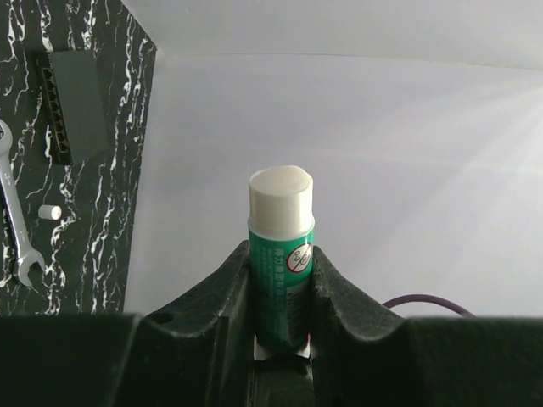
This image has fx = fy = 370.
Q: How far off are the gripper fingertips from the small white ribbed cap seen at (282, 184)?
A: 2.2 in.
